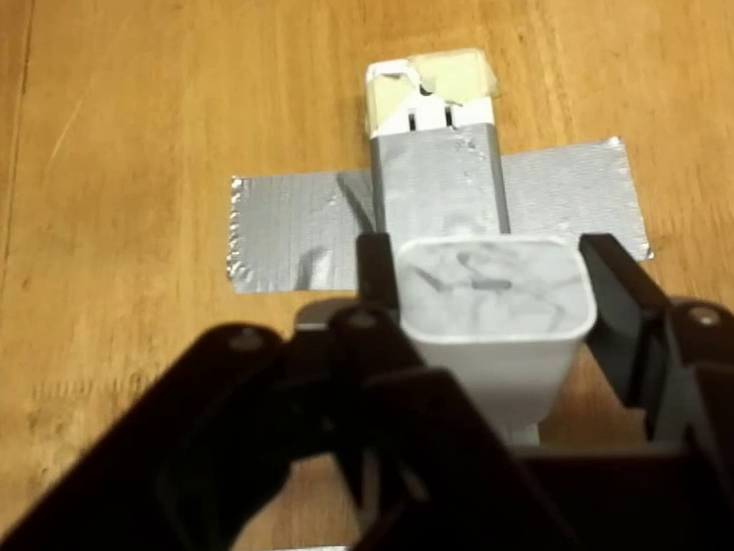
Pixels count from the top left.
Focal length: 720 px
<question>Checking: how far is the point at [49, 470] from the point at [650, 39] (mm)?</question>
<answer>roughly 284 millimeters</answer>
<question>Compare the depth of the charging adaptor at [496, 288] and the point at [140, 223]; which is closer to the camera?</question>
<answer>the charging adaptor at [496, 288]</answer>
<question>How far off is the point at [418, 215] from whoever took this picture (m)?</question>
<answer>roughly 0.246 meters</answer>
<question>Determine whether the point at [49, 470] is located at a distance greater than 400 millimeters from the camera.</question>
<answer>no</answer>
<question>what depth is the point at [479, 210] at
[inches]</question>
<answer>roughly 9.5 inches</answer>
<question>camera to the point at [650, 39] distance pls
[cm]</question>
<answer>roughly 28.1 centimeters</answer>
